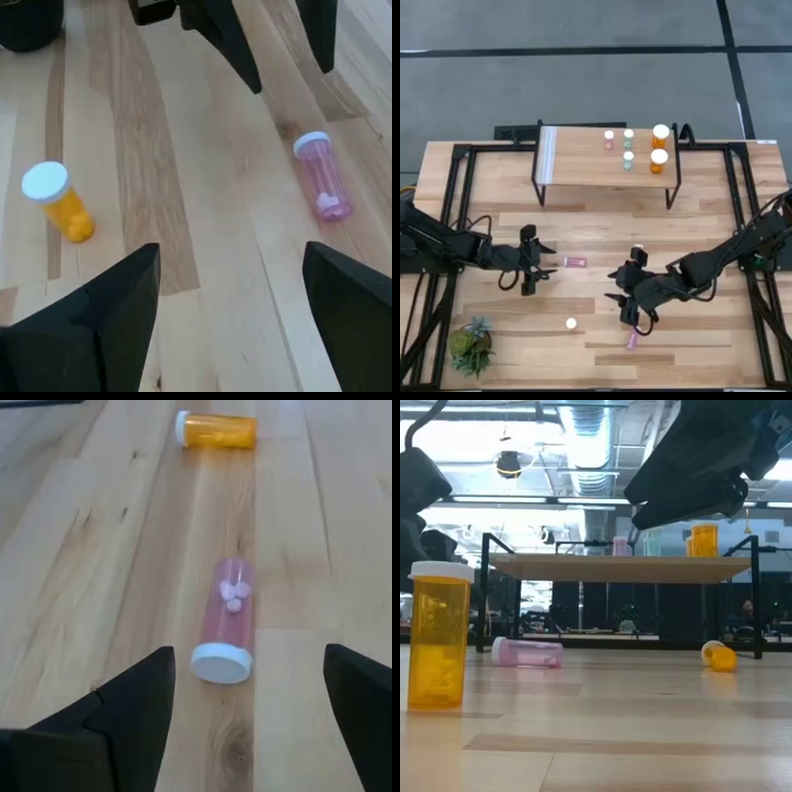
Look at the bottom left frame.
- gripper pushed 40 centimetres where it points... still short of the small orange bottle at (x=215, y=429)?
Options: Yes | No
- No
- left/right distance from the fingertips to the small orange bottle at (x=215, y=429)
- left by 0.012 metres
